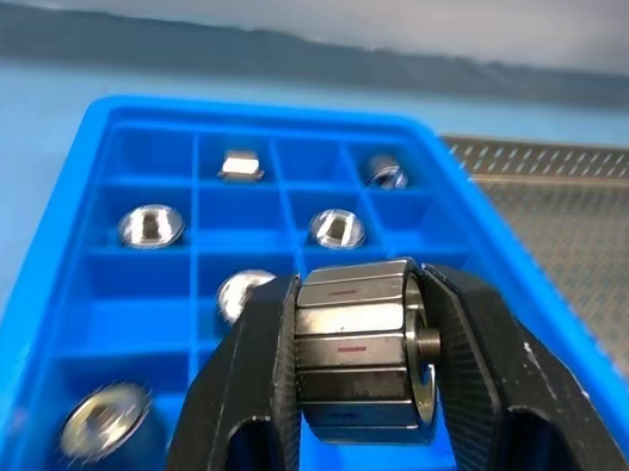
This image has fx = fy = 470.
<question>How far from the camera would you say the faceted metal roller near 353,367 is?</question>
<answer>8.2 centimeters</answer>
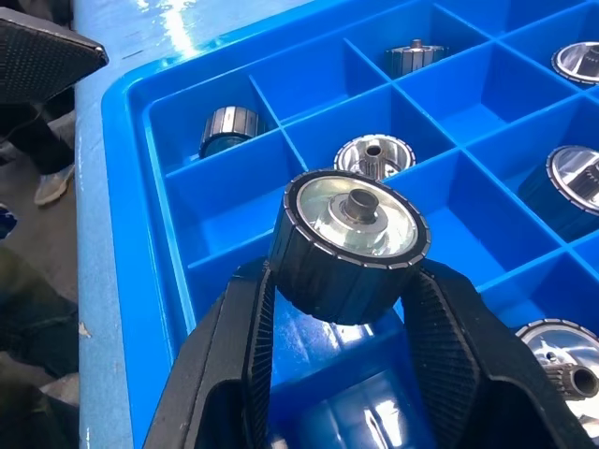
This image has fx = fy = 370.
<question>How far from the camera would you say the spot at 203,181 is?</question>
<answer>16.0 centimeters</answer>
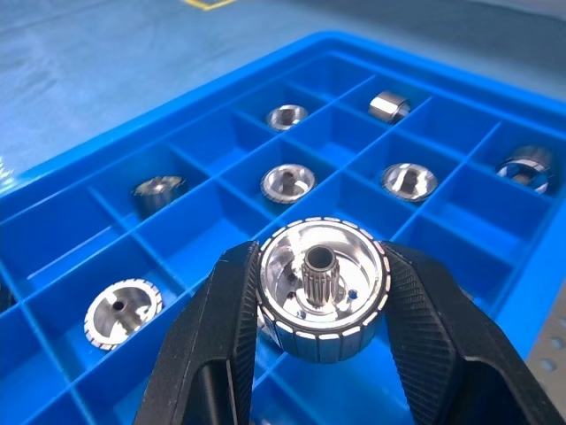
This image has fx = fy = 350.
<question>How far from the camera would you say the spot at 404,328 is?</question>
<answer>7.7 centimeters</answer>
